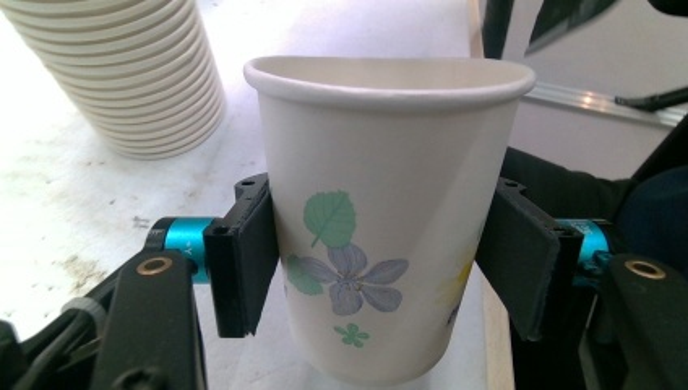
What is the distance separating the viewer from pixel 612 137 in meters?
0.998

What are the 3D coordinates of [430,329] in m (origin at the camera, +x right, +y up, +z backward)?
(0.022, -0.034, -0.090)

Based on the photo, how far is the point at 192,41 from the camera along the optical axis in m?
0.162

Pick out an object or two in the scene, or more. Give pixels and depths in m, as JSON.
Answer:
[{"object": "paper cup", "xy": [382, 220], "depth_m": 0.071}]

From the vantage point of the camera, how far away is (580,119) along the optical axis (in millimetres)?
1035

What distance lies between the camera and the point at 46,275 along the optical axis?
0.155 metres

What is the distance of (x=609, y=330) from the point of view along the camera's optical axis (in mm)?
66

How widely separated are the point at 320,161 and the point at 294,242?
25mm

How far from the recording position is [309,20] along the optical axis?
26.4cm

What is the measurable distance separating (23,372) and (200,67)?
5.92 inches

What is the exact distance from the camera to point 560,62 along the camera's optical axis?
114.9cm

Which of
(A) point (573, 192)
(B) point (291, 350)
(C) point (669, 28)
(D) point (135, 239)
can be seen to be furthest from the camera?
(C) point (669, 28)

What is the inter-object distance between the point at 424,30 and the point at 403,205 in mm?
236

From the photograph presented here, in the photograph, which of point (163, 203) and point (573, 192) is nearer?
point (163, 203)

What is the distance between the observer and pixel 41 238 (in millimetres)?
164

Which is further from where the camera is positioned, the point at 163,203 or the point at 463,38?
the point at 463,38

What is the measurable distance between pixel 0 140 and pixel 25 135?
12 millimetres

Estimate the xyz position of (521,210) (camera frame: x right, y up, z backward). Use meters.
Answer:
(0.041, -0.004, -0.082)
